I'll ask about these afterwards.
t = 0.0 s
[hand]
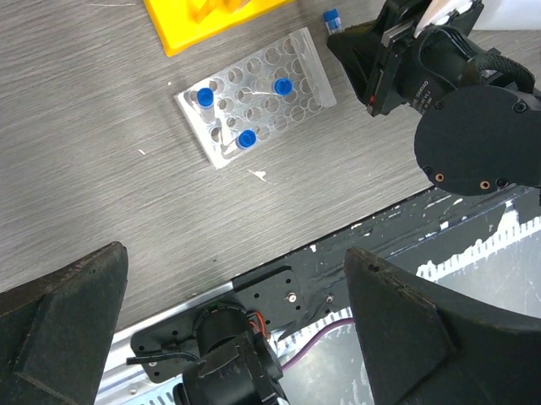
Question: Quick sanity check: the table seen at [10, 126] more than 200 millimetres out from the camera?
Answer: Yes.

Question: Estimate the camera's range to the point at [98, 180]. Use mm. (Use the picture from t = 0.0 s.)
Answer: 338 millimetres.

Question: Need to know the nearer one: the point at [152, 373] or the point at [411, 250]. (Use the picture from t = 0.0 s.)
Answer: The point at [152, 373].

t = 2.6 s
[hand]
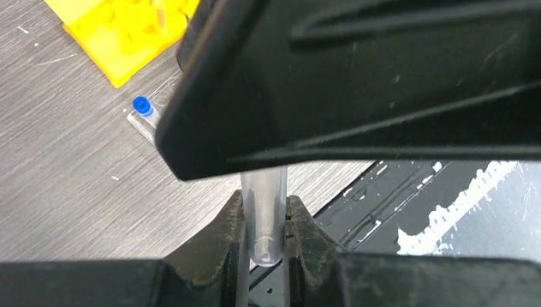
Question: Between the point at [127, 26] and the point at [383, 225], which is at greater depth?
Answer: The point at [383, 225].

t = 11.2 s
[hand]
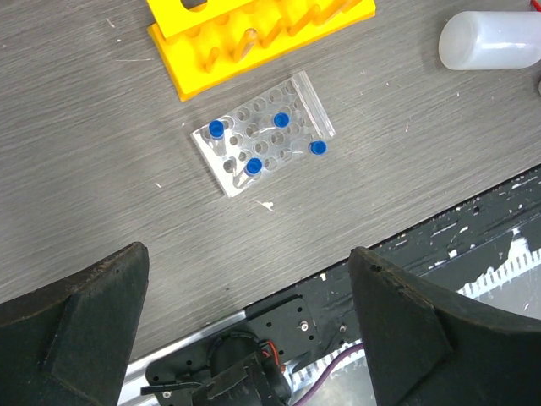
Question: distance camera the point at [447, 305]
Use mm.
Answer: 83 millimetres.

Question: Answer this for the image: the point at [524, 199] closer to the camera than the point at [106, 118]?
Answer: No.

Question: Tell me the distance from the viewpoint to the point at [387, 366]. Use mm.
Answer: 106 millimetres.

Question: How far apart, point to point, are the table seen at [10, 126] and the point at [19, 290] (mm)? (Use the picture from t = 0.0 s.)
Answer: 284 millimetres.

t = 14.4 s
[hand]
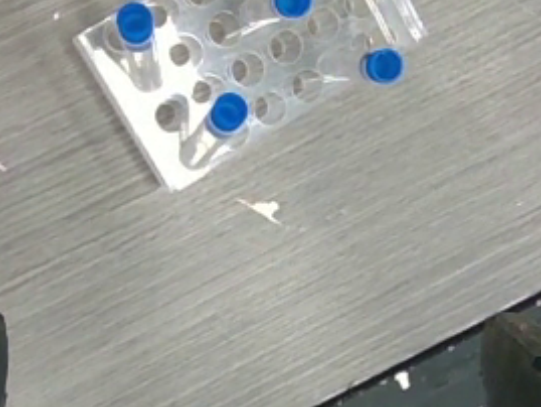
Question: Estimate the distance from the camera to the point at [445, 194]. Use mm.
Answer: 428 millimetres.

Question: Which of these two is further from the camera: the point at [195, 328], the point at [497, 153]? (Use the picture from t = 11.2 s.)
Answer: The point at [497, 153].

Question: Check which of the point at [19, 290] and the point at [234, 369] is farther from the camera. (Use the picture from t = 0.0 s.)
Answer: The point at [234, 369].

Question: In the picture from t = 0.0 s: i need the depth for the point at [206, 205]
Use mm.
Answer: 378 millimetres.

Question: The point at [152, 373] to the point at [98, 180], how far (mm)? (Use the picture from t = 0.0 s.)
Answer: 230 millimetres.

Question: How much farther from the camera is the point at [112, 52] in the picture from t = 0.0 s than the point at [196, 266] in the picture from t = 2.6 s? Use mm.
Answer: 235 millimetres.

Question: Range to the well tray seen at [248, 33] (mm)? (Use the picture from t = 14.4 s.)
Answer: 378 millimetres.

